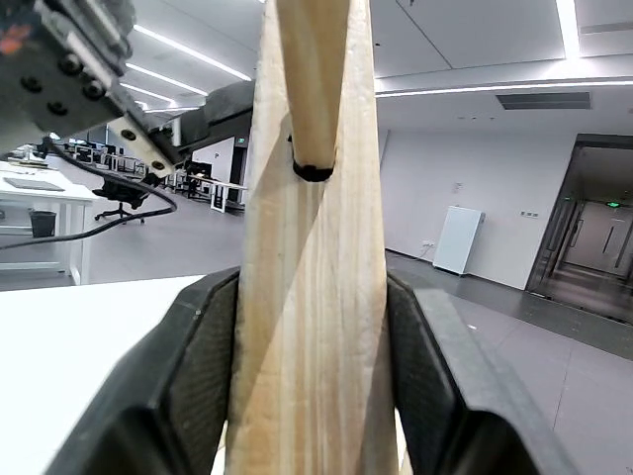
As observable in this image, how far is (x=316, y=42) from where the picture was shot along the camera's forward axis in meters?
0.065

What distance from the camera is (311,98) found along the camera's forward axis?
7.5cm

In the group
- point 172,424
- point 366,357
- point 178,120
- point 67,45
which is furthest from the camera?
point 178,120

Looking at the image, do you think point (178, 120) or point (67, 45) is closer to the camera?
point (67, 45)

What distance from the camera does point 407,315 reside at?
77mm

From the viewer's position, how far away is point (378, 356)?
8.7 centimetres

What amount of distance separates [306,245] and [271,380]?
40 mm

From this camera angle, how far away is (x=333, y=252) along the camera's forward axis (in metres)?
0.093

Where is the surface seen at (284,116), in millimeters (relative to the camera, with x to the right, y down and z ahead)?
(-10, -46, 99)

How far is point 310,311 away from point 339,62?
64 mm

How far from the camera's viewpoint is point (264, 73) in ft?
0.332

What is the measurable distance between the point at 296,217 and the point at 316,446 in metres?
0.066

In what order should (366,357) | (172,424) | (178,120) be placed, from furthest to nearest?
(178,120), (366,357), (172,424)

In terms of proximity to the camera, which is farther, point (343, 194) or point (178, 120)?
point (178, 120)

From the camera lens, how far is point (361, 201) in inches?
3.83

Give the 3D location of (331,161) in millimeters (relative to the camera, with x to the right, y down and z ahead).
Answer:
(5, -29, 93)

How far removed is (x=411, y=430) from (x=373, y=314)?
0.099 feet

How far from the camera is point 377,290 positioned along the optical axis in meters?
0.091

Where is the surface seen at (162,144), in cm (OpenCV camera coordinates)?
(-8.9, -6.4, 17.6)

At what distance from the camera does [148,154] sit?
0.577 ft

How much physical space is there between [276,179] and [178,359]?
59 mm

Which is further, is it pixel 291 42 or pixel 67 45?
pixel 67 45
